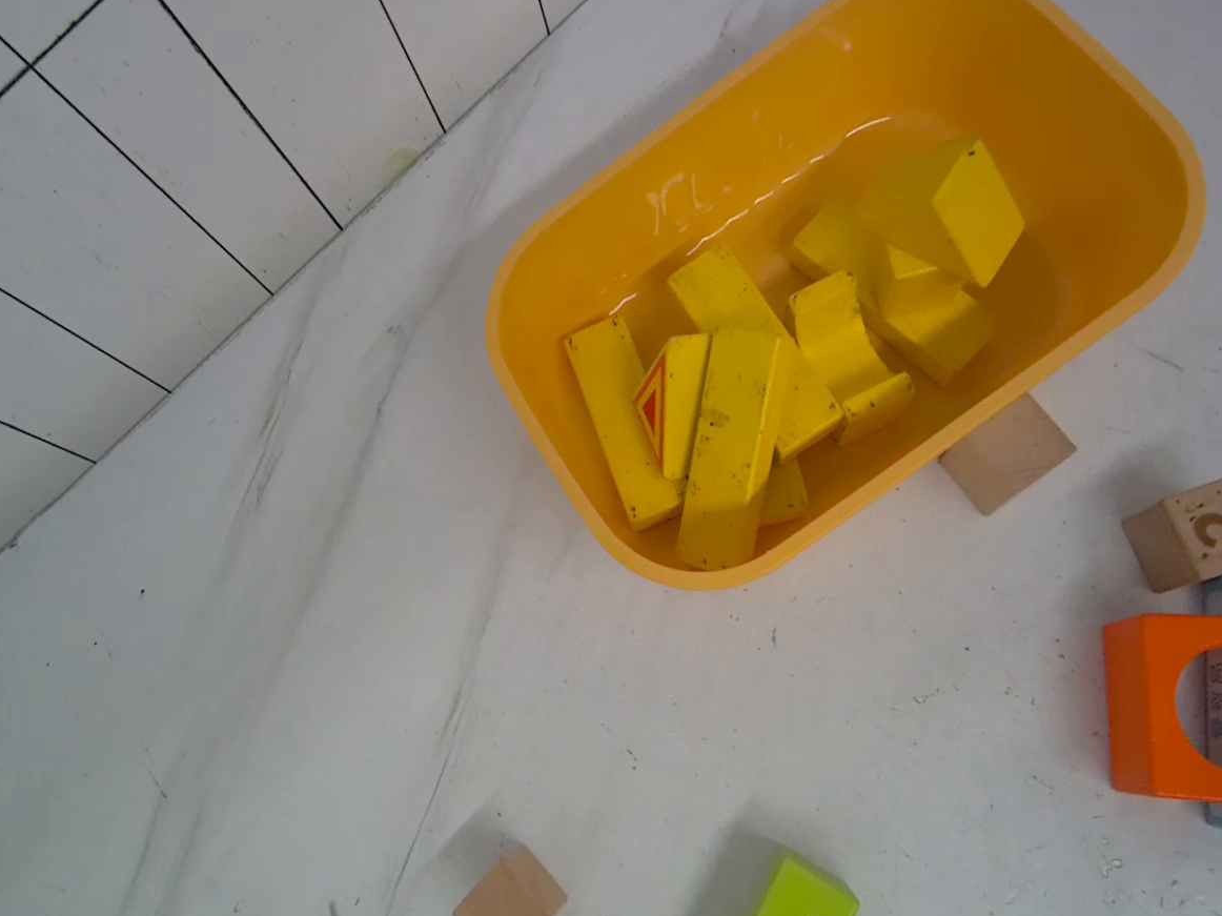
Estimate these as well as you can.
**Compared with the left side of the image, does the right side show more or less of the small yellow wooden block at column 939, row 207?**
more

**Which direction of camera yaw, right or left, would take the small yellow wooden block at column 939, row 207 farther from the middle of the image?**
left

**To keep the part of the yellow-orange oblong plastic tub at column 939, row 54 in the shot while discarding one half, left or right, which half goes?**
left

